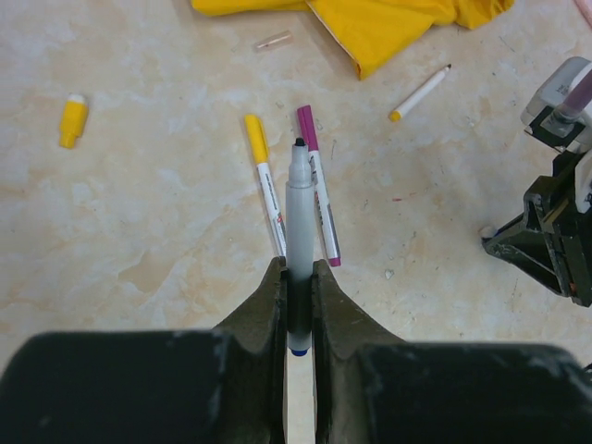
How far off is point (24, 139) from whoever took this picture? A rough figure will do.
271 mm
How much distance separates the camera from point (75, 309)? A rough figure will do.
267 mm
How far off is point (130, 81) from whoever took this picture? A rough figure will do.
291 mm
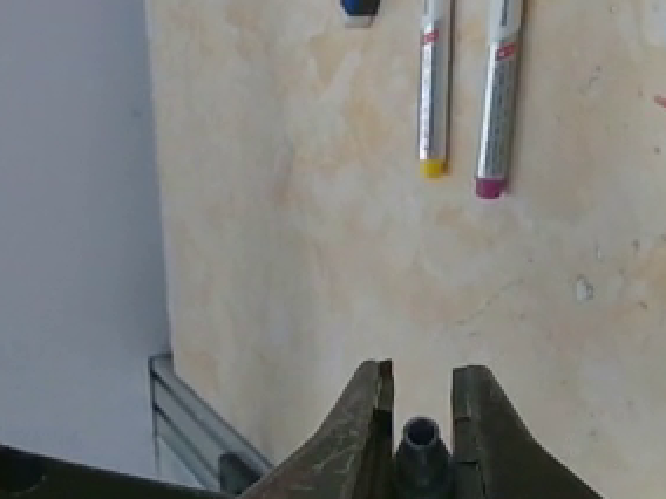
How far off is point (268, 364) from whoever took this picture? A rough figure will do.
556 mm
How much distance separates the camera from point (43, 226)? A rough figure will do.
771 mm
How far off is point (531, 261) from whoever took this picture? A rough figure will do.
303 mm
